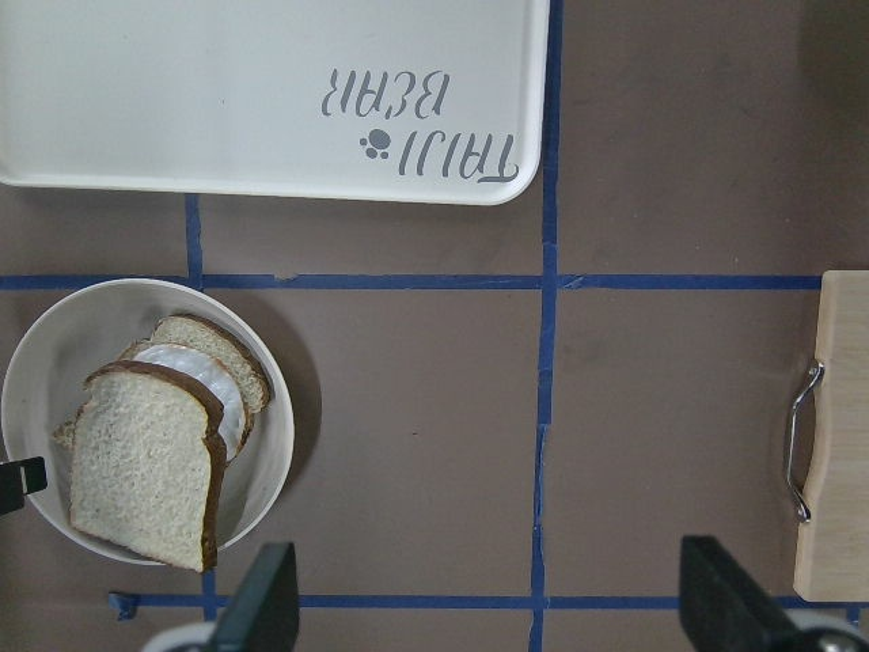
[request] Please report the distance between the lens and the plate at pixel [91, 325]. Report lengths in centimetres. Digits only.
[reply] 43.1
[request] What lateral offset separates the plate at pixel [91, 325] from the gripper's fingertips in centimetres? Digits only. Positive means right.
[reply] -24.9
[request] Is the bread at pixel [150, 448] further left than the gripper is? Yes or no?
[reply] yes
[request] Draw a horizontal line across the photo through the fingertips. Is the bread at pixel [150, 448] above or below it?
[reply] above
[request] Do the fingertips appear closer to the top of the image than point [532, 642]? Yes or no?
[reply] yes
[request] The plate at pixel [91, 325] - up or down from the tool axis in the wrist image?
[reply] up
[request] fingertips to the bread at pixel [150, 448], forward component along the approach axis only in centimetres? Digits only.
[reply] 24.3
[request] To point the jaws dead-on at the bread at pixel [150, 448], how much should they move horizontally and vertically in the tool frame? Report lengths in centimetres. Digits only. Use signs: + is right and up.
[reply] [-19.8, -4.9]
